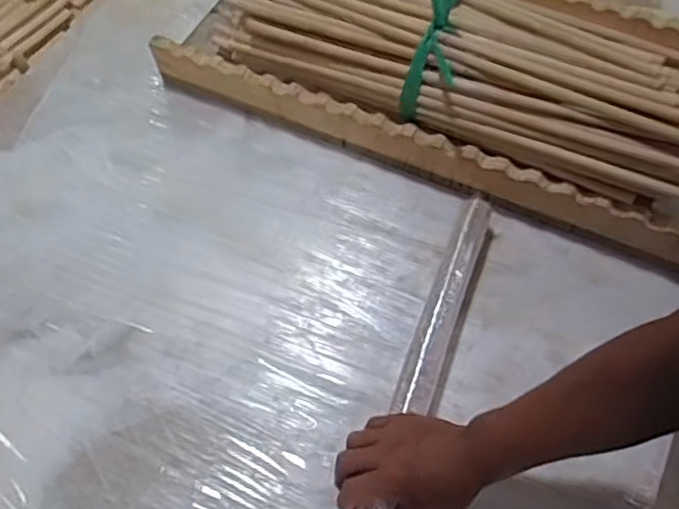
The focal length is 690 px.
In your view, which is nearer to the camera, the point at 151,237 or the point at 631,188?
the point at 631,188

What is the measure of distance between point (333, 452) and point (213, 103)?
53.1cm

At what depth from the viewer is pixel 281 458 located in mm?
731

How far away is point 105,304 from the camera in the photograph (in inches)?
32.74

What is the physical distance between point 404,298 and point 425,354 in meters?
0.103

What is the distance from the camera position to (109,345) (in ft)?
2.647

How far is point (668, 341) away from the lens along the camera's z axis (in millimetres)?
515

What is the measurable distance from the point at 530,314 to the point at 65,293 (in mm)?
558

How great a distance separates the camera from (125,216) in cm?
89.8

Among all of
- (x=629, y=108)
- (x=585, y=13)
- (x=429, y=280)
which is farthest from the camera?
(x=585, y=13)

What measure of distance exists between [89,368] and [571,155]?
60.1cm

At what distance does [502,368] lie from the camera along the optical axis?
0.766 m

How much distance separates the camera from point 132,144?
0.959 meters

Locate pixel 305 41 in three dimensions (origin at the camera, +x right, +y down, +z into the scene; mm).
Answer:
(-43, -274, 888)

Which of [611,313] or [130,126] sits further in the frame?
[130,126]

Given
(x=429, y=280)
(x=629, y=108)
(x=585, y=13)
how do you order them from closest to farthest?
(x=629, y=108) → (x=429, y=280) → (x=585, y=13)

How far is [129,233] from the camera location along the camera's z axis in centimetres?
88.4

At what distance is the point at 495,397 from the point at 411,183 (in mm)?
305

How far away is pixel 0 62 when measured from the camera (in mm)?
1535

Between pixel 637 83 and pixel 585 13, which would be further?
pixel 585 13

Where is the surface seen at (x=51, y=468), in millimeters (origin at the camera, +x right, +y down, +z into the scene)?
(-303, 226, 737)

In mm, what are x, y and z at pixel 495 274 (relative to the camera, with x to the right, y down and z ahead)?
(189, 24, 830)
